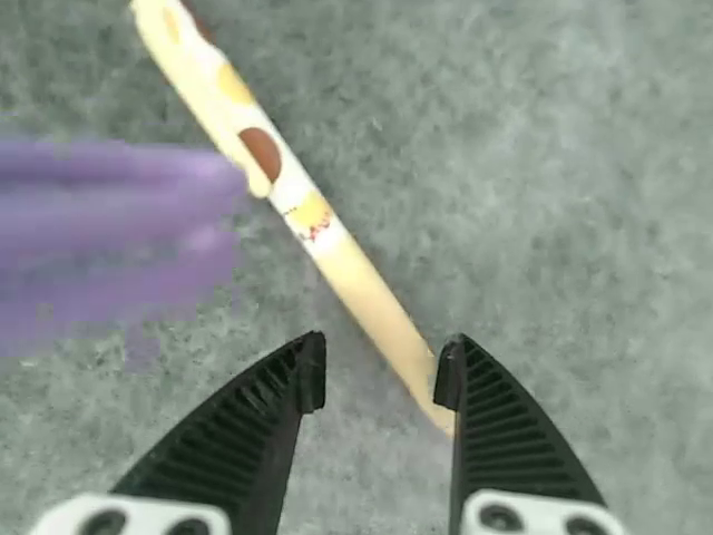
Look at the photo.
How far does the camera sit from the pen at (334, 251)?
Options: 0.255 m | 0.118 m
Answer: 0.118 m
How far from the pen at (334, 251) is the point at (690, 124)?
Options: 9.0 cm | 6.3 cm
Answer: 9.0 cm
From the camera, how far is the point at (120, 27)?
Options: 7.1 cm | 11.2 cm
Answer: 11.2 cm
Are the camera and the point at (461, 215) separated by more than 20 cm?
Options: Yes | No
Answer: No
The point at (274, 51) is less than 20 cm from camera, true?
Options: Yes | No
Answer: Yes
